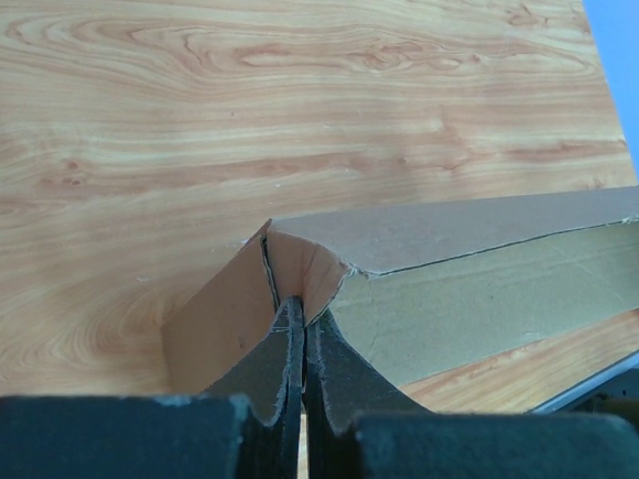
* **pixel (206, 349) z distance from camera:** 22.6 centimeters.
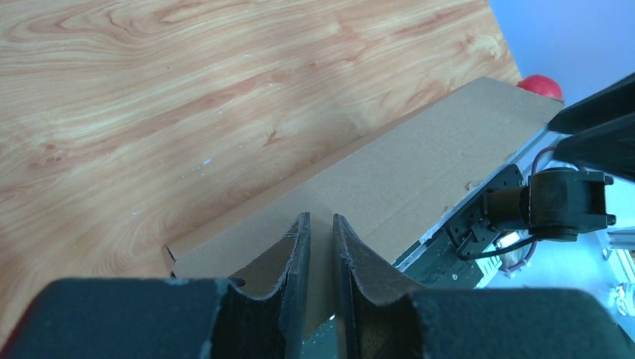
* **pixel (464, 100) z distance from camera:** 23.1 centimeters.
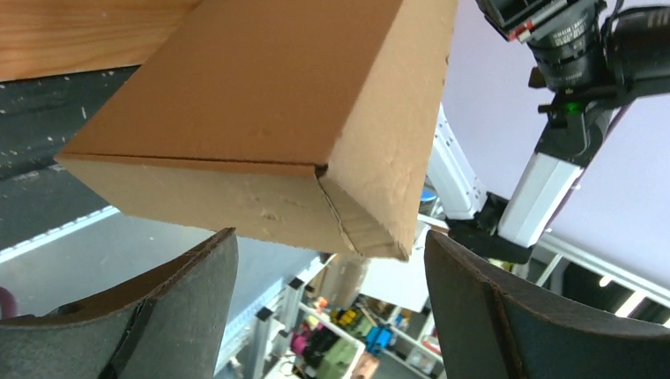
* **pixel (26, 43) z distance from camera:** 23.2 centimeters.
